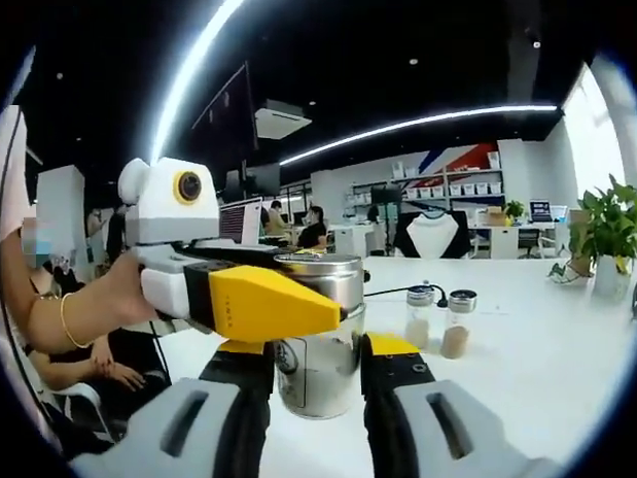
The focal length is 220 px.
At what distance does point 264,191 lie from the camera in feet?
6.599

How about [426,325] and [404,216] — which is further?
[404,216]

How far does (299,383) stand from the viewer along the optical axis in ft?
0.280

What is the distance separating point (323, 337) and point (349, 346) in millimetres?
13

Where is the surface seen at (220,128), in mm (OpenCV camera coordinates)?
(-375, -425, 695)

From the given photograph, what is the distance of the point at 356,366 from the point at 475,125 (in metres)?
5.490

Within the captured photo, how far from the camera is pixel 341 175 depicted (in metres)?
5.796

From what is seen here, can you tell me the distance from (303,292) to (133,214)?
0.132 meters

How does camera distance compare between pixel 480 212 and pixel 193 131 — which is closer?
pixel 193 131

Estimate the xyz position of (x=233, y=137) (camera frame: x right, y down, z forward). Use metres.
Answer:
(-0.295, -0.350, 0.650)

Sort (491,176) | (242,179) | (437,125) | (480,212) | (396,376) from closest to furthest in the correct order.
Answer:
(396,376), (242,179), (480,212), (491,176), (437,125)

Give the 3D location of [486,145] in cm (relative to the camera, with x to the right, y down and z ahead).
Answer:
(383.5, -210.8, 350.4)

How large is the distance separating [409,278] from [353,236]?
2764 mm

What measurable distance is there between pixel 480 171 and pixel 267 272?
5212 mm

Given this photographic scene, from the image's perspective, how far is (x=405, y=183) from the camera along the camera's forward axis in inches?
197.78

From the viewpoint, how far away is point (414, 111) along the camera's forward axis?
10.349 feet

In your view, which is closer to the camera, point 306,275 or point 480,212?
point 306,275

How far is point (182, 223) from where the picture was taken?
0.133 metres

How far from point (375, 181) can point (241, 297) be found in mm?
5789

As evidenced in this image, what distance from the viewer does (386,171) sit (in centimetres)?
528.6

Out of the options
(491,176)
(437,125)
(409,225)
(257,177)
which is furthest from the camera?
(437,125)

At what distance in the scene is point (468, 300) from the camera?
0.937 feet

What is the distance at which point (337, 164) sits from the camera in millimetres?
5747
